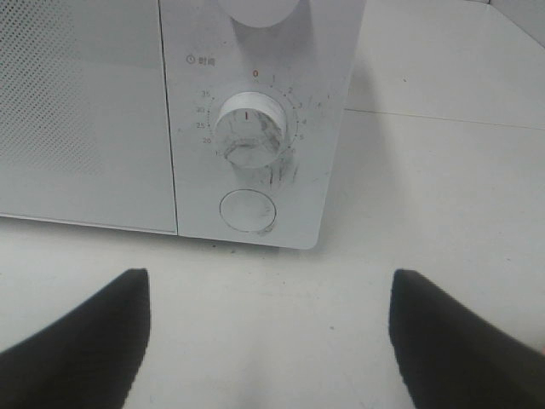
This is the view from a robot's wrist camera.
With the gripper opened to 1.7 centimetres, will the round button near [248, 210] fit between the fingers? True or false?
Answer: false
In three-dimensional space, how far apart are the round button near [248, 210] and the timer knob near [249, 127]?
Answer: 7.2 centimetres
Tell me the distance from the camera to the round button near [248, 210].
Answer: 26.8 centimetres
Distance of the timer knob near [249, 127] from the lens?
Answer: 21.2 centimetres
